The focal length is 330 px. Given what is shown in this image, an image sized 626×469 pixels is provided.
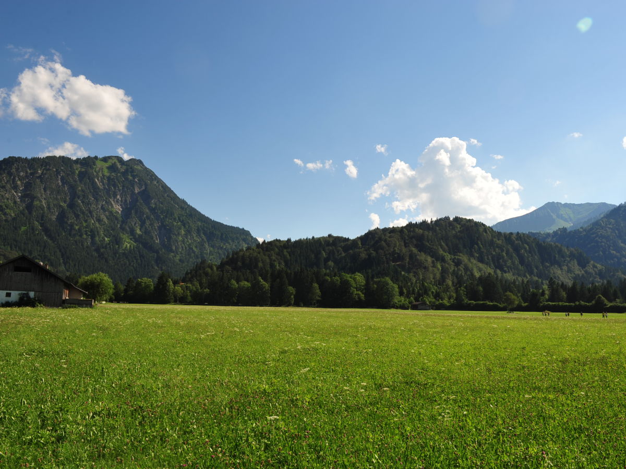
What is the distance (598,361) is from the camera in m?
17.0

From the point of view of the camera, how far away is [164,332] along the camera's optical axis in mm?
29391

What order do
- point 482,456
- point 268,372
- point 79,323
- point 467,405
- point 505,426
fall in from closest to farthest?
point 482,456, point 505,426, point 467,405, point 268,372, point 79,323

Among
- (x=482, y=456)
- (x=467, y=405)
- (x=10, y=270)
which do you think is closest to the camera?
(x=482, y=456)

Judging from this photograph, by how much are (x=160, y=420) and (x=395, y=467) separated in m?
6.61

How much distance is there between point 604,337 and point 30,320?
56551mm

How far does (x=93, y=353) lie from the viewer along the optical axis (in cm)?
1862

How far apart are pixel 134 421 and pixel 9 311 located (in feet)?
177

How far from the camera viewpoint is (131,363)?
16.1 meters

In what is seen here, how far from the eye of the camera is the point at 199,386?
12375mm

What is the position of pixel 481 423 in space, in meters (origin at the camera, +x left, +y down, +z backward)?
(-4.62, 5.18, -8.91)

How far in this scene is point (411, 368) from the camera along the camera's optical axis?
51.0 feet

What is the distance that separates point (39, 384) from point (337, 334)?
2163cm

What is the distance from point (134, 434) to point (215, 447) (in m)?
2.41

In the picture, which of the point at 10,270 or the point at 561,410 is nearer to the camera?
the point at 561,410

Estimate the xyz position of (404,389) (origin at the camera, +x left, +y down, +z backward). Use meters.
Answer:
(-3.43, 5.83, -12.27)

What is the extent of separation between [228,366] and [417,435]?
34.3ft

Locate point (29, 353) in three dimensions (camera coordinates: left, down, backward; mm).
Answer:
(15931, 6668, -18297)

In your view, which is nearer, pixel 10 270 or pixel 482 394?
pixel 482 394

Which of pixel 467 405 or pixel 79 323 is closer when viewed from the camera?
pixel 467 405

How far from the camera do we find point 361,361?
56.7 ft

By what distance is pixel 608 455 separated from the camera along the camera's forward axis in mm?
7223

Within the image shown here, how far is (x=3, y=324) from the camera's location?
3119 centimetres
